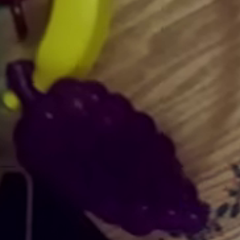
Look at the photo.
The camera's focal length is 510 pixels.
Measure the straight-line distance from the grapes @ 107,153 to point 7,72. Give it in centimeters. 7.1 centimeters
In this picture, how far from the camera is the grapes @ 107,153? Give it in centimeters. 26.1 centimeters
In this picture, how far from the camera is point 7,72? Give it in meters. 0.273 meters
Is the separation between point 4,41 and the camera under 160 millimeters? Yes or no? no
